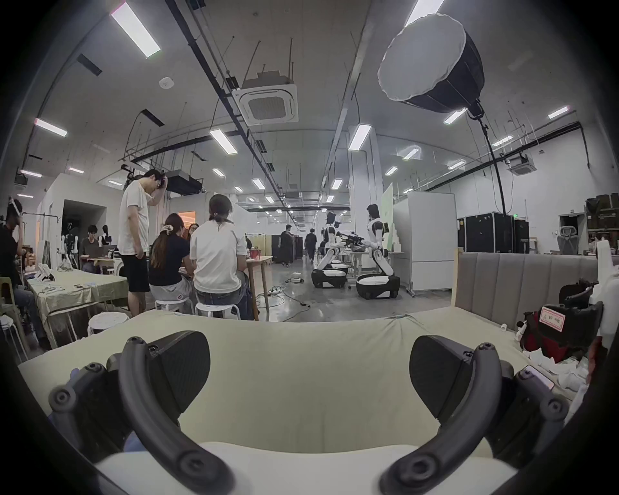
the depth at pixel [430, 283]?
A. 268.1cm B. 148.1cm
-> A
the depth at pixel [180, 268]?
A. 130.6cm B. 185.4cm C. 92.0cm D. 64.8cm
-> A
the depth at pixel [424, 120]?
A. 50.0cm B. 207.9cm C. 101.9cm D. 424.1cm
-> D
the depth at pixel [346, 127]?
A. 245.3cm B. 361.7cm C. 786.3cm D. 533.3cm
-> D
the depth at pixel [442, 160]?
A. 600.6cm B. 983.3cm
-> A
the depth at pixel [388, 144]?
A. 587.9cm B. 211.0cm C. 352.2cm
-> A
